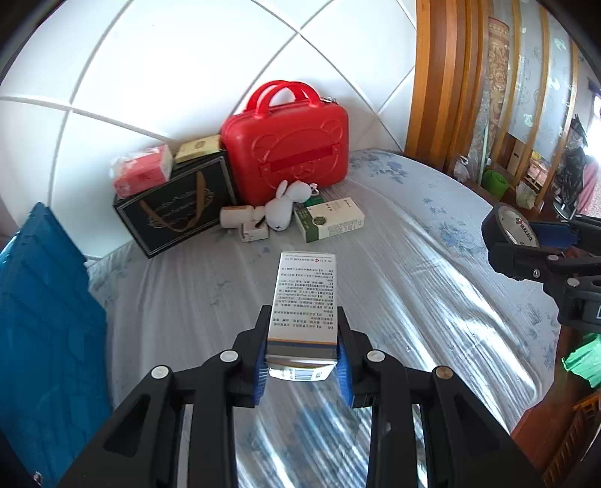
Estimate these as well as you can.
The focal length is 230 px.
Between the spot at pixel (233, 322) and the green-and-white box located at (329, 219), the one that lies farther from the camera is the green-and-white box located at (329, 219).
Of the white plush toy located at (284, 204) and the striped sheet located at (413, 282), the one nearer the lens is the striped sheet.
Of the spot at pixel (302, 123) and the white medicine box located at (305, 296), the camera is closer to the white medicine box located at (305, 296).
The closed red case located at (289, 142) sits 45.4 cm from the camera.
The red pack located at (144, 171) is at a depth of 34.0 cm.
